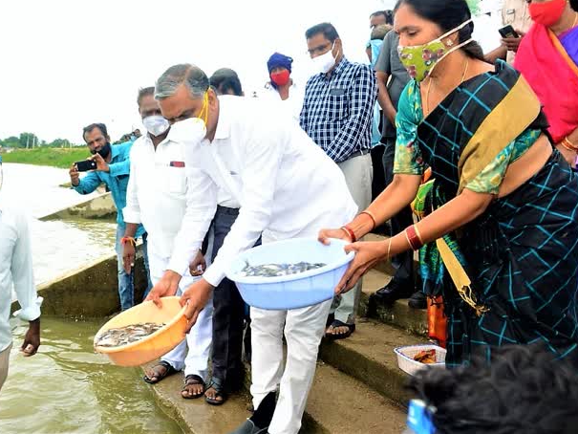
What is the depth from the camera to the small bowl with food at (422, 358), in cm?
318.4
